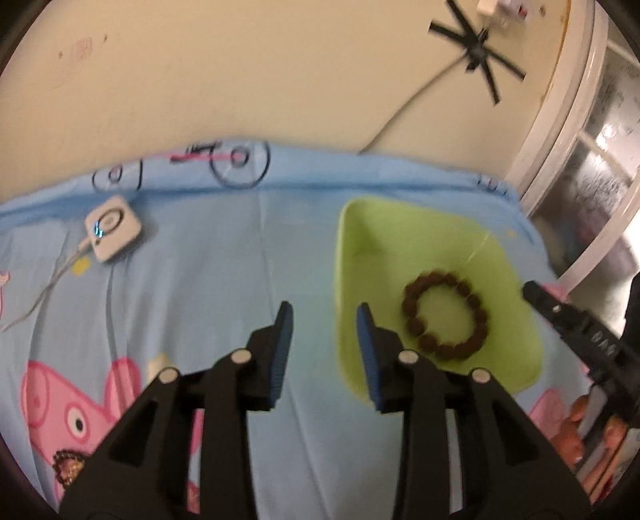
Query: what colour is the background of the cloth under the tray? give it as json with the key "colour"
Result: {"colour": "light blue"}
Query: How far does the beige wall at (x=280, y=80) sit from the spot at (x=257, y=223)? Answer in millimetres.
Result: About 167 millimetres.
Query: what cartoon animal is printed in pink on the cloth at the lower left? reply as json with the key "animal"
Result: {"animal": "pig"}
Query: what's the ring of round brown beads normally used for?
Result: it's normally worn around the wrist as a bracelet.
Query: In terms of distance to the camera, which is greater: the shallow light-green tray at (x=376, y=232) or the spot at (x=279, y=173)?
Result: The spot at (x=279, y=173).
